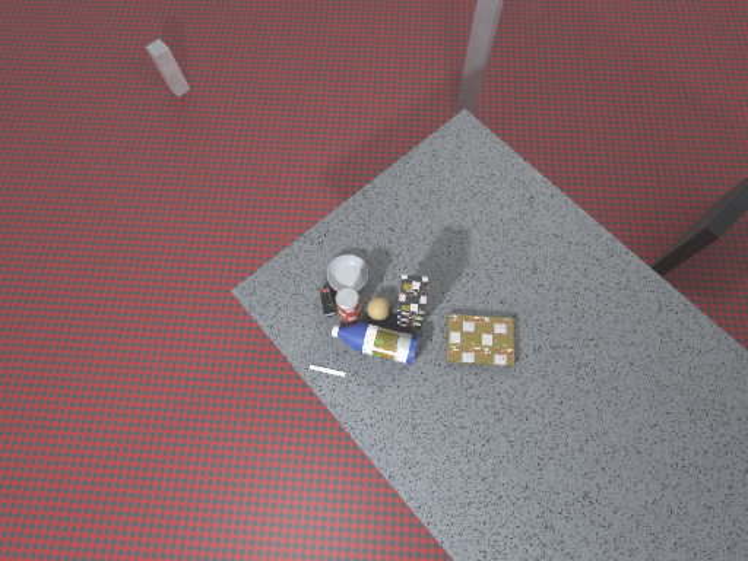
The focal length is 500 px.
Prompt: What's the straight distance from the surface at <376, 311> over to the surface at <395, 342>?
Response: approximately 4 inches

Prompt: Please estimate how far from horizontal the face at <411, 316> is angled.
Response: approximately 88 deg

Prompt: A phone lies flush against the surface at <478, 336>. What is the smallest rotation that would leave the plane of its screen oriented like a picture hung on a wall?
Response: approximately 90 deg

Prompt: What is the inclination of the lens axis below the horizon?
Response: approximately 70 deg

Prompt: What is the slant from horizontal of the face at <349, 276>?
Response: approximately 0 deg

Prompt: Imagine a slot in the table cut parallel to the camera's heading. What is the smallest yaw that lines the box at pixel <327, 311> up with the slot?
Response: approximately 11 deg

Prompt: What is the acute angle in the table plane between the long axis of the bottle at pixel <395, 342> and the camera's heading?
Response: approximately 72 deg

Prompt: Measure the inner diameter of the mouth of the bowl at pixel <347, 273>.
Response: approximately 4 inches

